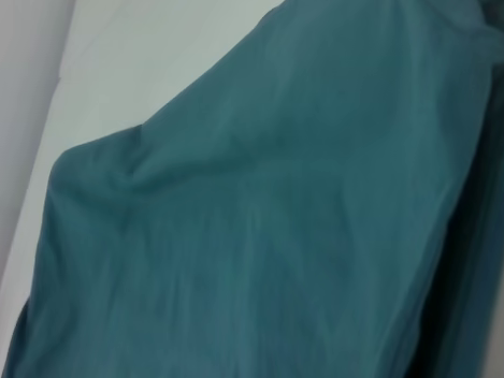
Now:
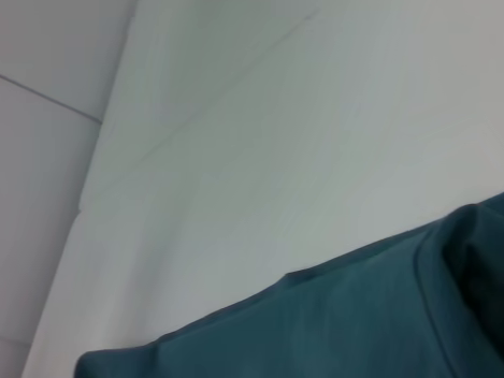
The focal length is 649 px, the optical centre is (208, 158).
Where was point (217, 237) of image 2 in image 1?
[189, 53]
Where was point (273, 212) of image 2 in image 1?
[241, 11]
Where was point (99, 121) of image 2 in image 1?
out of view
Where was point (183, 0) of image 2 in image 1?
out of view
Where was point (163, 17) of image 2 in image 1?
out of view
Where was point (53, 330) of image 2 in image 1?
[40, 188]
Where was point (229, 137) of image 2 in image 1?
out of view
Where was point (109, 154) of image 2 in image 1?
[86, 18]
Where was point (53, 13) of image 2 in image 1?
out of view
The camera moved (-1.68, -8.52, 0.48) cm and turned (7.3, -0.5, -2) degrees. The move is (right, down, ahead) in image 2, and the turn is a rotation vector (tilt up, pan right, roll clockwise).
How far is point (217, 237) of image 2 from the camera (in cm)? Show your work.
In image 1: (189, 53)
Lens distortion: small
Without the rotation = (189, 53) rotated by (-7.3, 0.5, 2) degrees = (197, 136)
Parallax in y = 136 - 237 = -101 px
Pixels from centre = 136 - 158 = -22 px
Depth = (focal length × move down - pixels from centre × move ahead) / parallax = (649 × (-8.52) - (-22) × 0.48) / (-101) = (-5529.48 - (-10.56)) / (-101) = -5518.92 / (-101) = 54.6 cm
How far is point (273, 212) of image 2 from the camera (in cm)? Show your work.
In image 1: (241, 11)
Lens distortion: small
Without the rotation = (241, 11) rotated by (-7.3, 0.5, 2) degrees = (250, 97)
Parallax in y = 97 - 212 = -115 px
Pixels from centre = 97 - 158 = -61 px
Depth = (focal length × move down - pixels from centre × move ahead) / parallax = (649 × (-8.52) - (-61) × 0.48) / (-115) = (-5529.48 - (-29.28)) / (-115) = -5500.2 / (-115) = 47.8 cm
